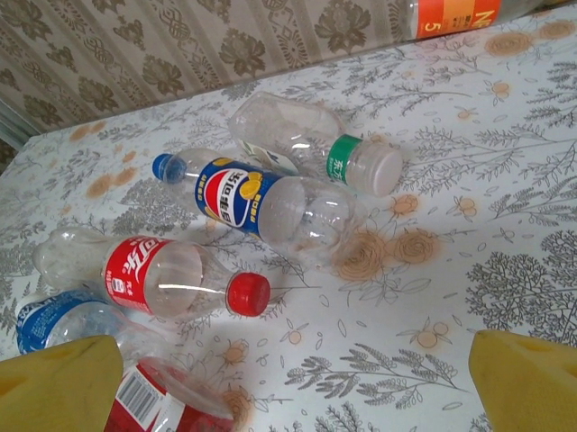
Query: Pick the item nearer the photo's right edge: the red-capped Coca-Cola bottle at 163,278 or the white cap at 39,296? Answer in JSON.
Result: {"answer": "the red-capped Coca-Cola bottle"}
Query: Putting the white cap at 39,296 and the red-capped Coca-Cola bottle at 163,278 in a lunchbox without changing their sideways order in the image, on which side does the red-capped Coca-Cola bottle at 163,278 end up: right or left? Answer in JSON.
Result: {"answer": "right"}
